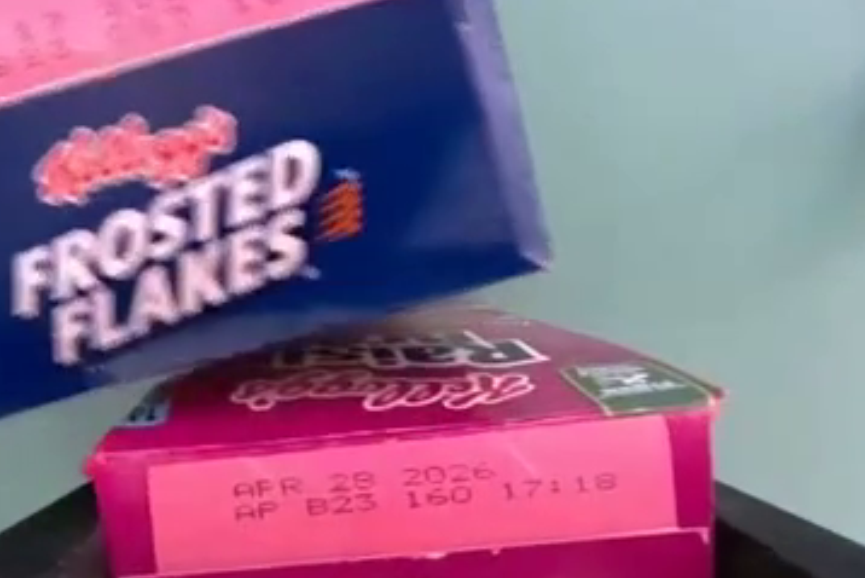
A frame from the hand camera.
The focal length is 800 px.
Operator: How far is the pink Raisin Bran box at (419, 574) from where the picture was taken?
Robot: approximately 8.0 cm
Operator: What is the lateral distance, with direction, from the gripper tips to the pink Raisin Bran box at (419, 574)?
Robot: left: 0.3 cm
